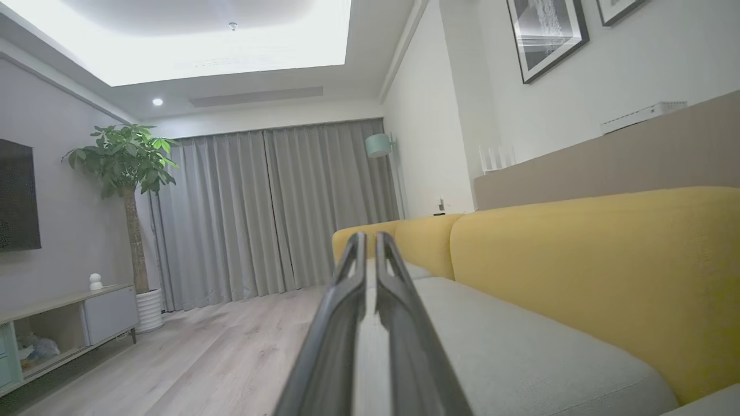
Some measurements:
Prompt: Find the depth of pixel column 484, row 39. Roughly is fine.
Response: 189 cm.

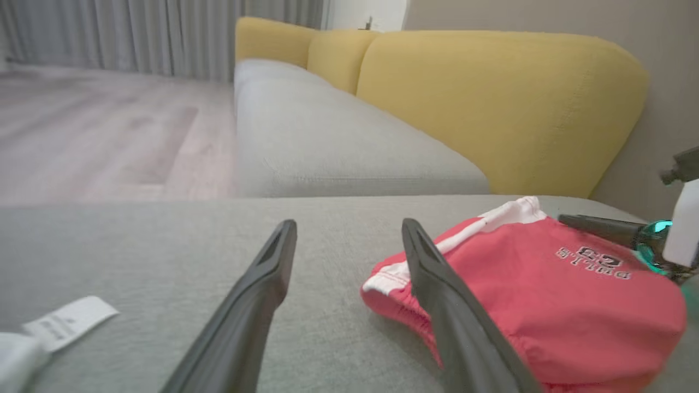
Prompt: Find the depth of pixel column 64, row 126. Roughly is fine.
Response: 126 cm.

